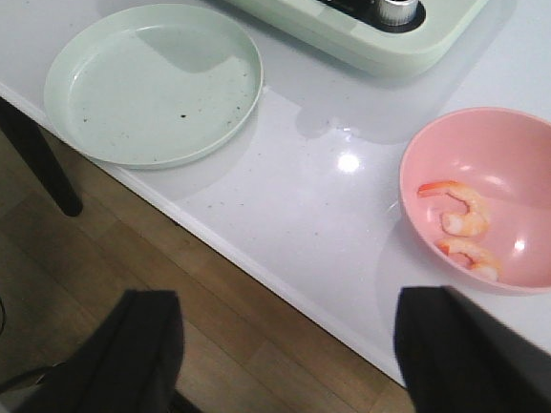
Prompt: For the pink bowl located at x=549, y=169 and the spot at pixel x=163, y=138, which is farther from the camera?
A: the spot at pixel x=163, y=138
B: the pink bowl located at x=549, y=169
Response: A

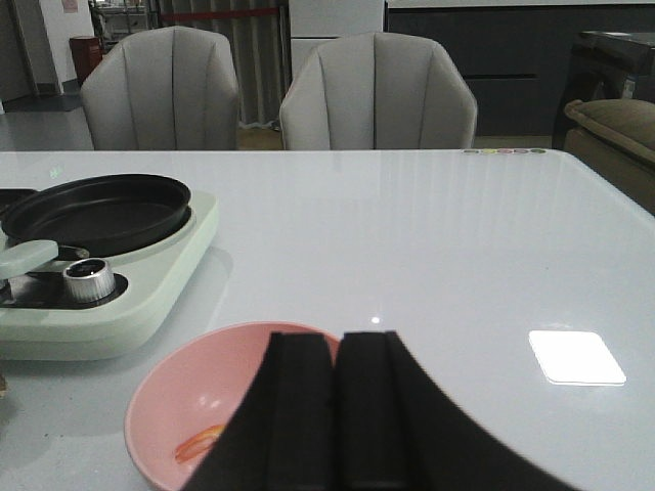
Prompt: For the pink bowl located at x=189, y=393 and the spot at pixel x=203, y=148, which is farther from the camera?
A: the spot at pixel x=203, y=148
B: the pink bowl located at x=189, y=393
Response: A

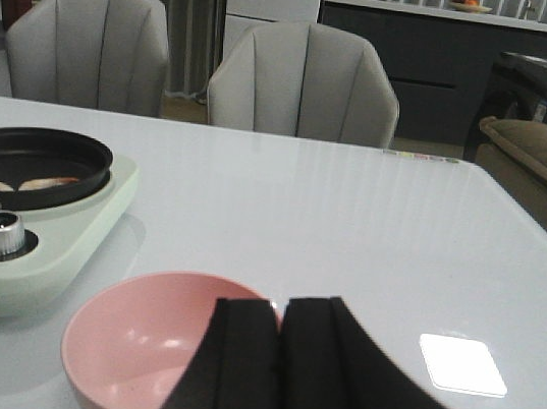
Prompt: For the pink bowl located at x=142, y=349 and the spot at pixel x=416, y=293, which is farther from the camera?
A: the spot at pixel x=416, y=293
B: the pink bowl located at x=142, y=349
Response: A

